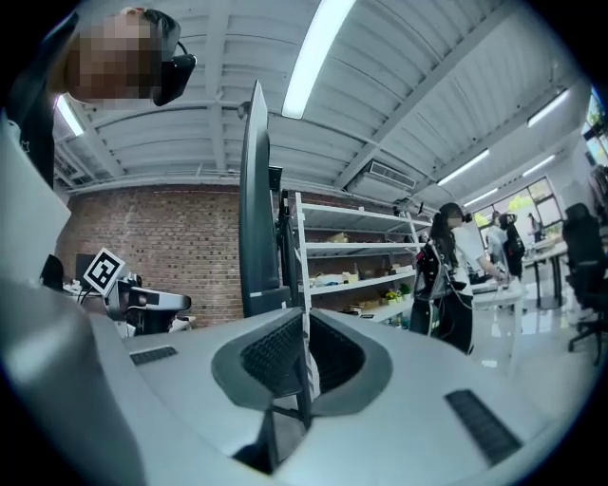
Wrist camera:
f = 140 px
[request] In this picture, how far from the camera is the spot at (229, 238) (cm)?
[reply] 171.3 cm.
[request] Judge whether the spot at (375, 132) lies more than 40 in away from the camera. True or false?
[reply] True.
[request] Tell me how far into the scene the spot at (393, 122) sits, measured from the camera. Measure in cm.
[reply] 130.8 cm.
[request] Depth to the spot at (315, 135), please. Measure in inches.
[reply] 65.4 in.
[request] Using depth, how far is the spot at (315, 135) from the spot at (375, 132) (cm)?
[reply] 84.0 cm.
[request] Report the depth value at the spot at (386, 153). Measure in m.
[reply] 1.955 m.
